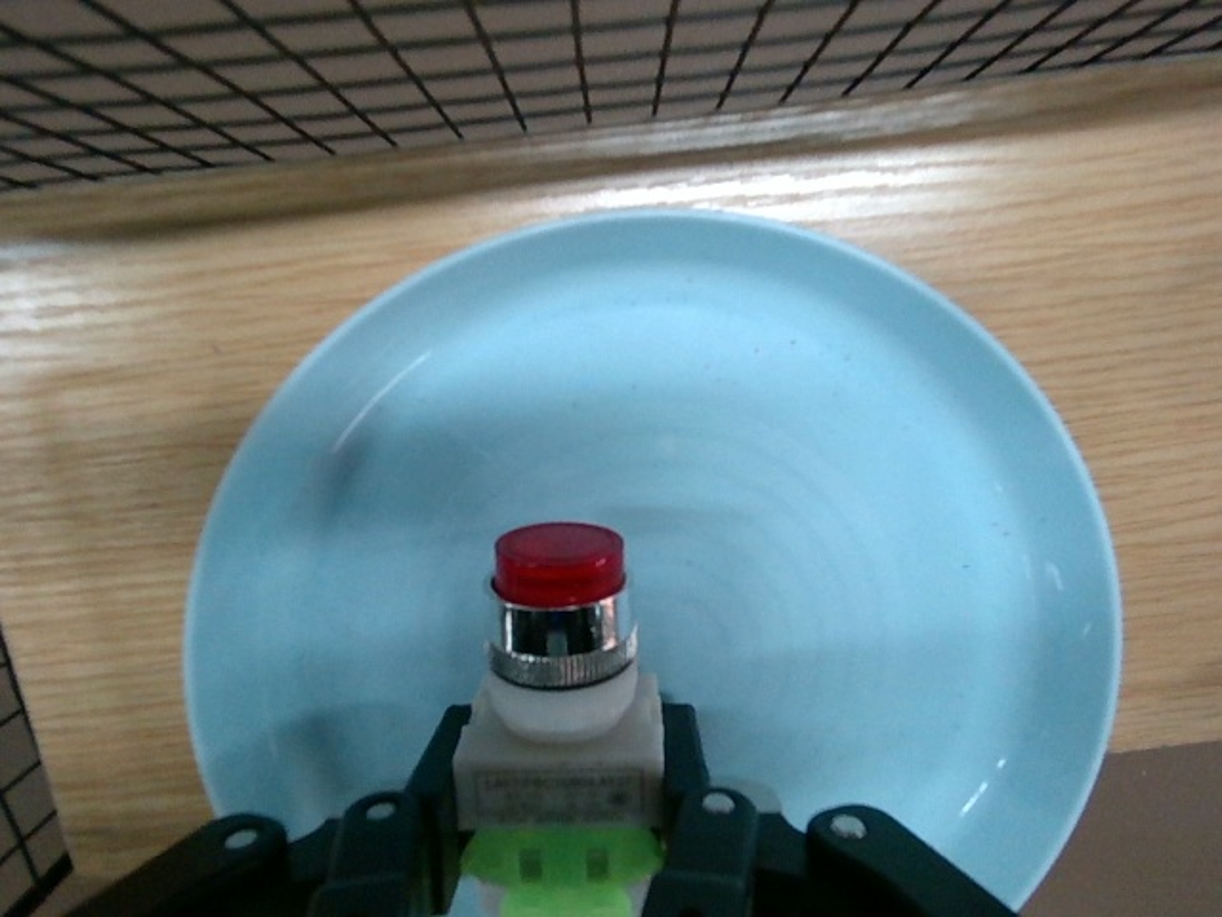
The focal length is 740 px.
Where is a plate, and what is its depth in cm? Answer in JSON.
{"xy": [846, 491], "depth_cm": 17.0}
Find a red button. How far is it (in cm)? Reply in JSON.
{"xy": [554, 564], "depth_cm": 13.0}
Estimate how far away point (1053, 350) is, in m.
0.171
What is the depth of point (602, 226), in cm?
14.5
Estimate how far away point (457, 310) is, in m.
0.154
